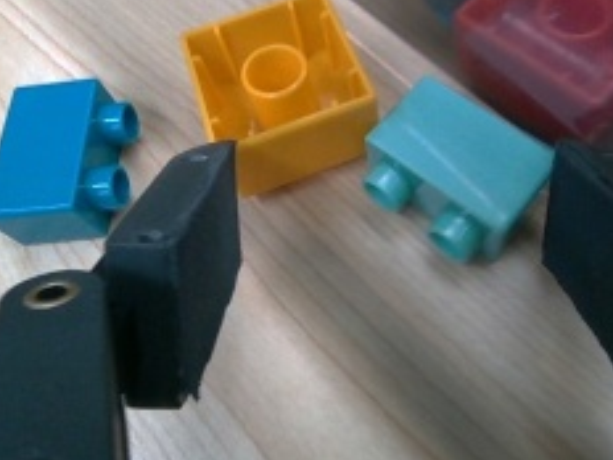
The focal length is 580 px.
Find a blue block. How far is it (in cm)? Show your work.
Pixel: (59, 157)
Opposite edges: (45, 240), (85, 81)
Apparent size = √((85 - 45)² + (240 - 81)²) = 164 px
Actual size ≈ 3.4 cm
Distance = focal length · actual size / apparent size = 580 · 3.4 / 164 = 12.0 cm
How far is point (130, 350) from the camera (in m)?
0.065
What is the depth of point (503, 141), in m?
0.106
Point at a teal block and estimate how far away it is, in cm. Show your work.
Pixel: (458, 170)
Opposite edges: (381, 125), (521, 216)
Apparent size = √((521 - 381)² + (216 - 125)²) = 167 px
Actual size ≈ 3.1 cm
Distance = focal length · actual size / apparent size = 580 · 3.1 / 167 = 10.8 cm
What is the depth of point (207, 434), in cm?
10.1
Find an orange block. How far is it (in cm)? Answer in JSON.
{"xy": [278, 91], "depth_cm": 11.9}
